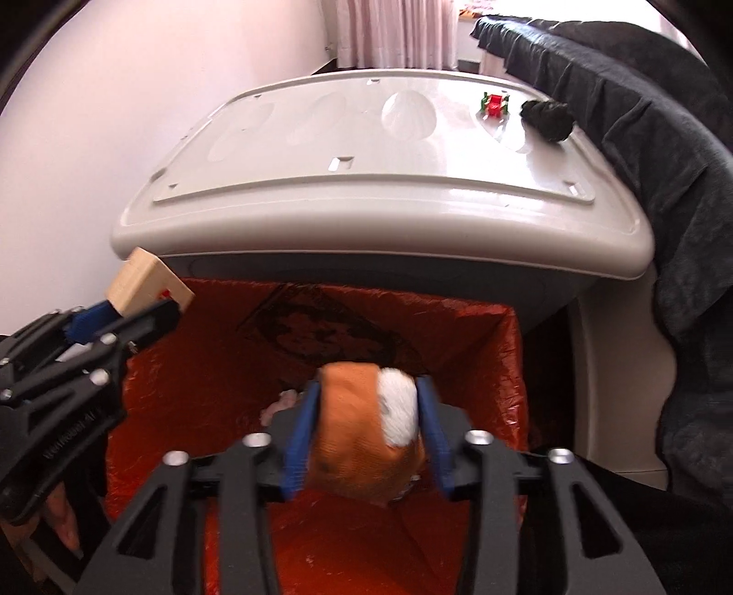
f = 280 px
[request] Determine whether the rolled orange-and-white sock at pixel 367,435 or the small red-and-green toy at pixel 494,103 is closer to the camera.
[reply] The rolled orange-and-white sock, by the look of it.
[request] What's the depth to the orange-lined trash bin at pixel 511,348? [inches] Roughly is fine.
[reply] Depth: 7 in.
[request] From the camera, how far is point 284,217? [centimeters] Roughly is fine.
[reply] I'd say 19 cm.
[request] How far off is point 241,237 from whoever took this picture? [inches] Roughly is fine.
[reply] Somewhere near 8 in.
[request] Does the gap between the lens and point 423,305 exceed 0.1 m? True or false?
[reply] True.
